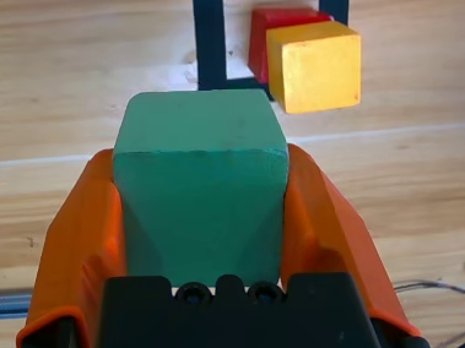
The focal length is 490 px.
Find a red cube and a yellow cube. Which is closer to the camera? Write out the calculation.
Red cube: pixel (268, 17), depth ≈ 29.1 cm
Yellow cube: pixel (313, 56), depth ≈ 24.6 cm
Compare the depths: 24.6 < 29.1
Answer: yellow cube
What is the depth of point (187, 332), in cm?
7.1
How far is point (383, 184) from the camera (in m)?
0.36
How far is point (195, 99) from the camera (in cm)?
13.5
